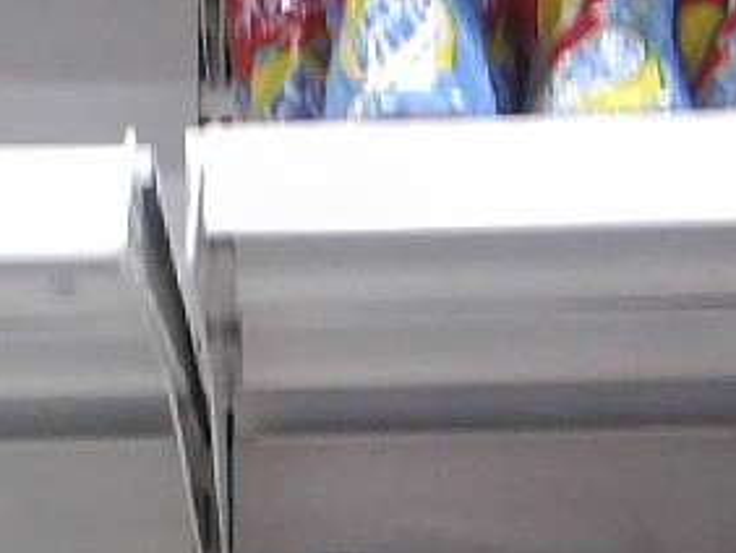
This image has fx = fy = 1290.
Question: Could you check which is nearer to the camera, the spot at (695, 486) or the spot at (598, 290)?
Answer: That would be the spot at (598, 290).

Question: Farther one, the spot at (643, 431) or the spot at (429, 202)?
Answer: Probably the spot at (643, 431).

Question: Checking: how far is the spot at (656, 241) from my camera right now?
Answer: I'd estimate 31.0 cm.

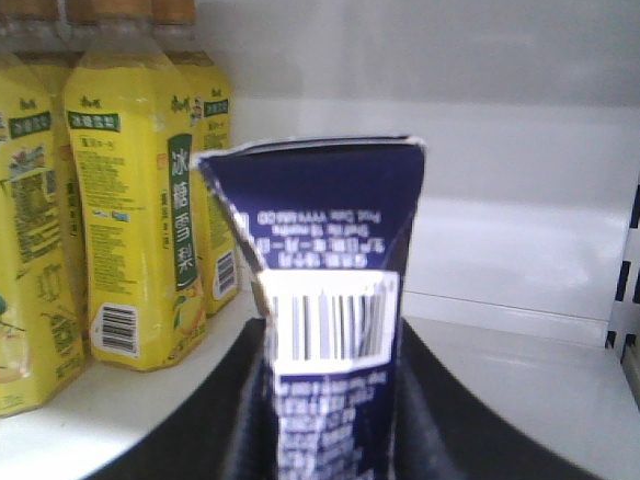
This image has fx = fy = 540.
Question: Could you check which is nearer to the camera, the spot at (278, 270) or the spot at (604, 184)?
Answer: That would be the spot at (278, 270).

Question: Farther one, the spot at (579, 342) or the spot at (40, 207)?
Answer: Probably the spot at (579, 342).

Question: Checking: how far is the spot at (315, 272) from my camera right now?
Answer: I'd estimate 8.6 cm.

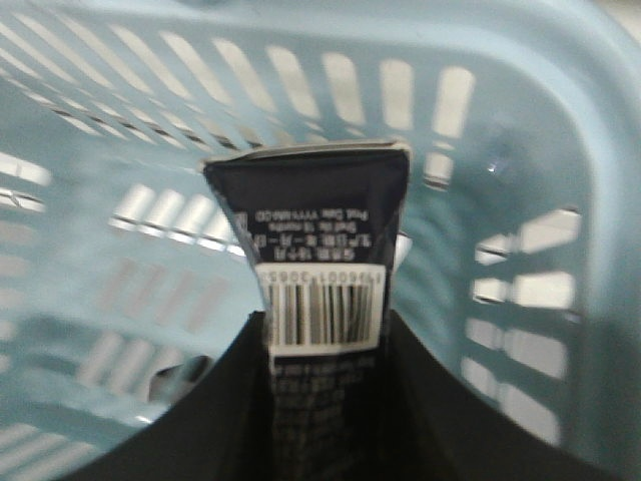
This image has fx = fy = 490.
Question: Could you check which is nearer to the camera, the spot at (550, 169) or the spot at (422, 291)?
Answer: That would be the spot at (550, 169).

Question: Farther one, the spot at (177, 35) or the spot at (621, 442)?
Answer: Probably the spot at (177, 35).

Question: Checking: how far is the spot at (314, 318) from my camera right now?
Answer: I'd estimate 8.8 cm.

